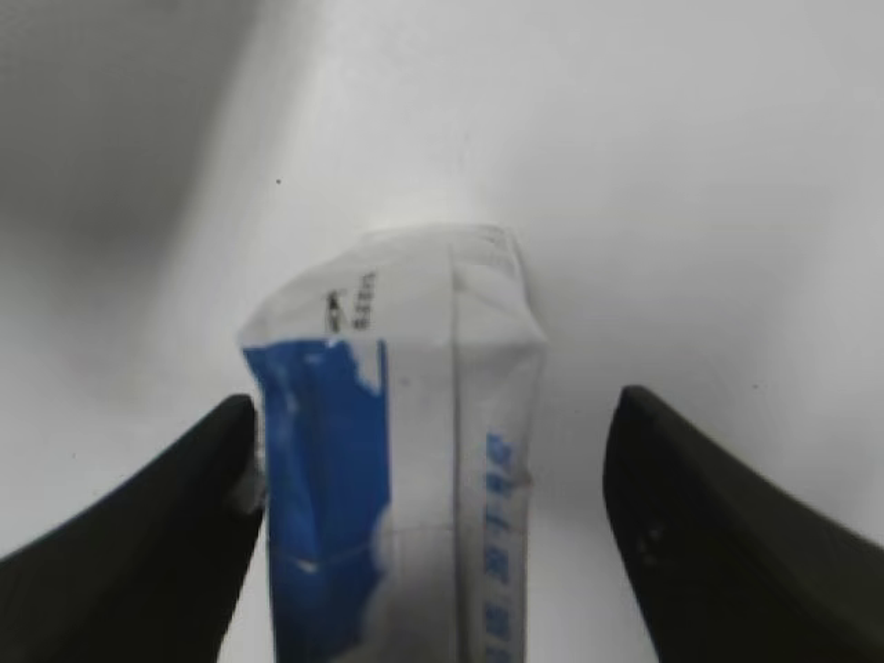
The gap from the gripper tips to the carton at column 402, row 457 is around 3.8cm.
